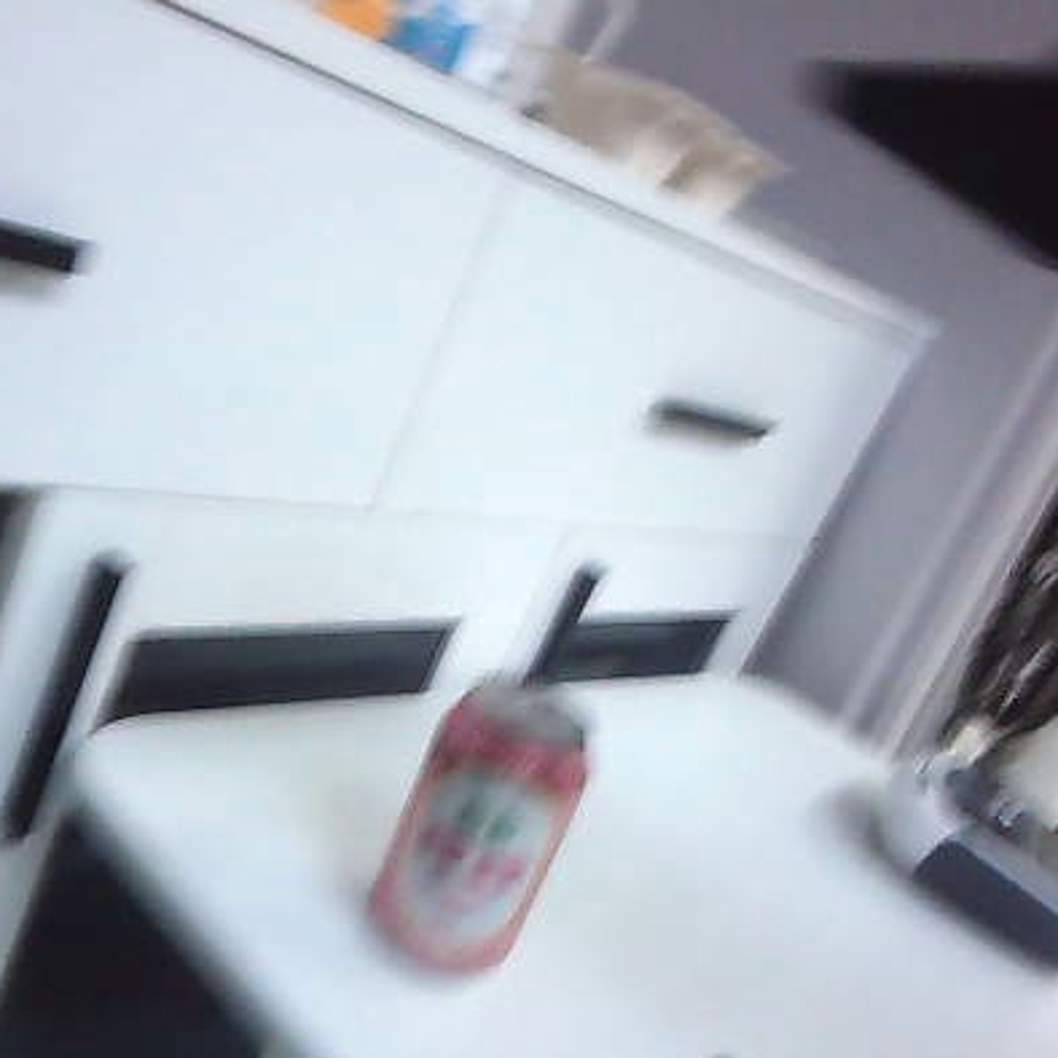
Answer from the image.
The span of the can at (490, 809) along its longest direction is 12.2 centimetres.
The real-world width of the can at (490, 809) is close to 6.1 centimetres.
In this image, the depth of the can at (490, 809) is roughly 46.9 centimetres.
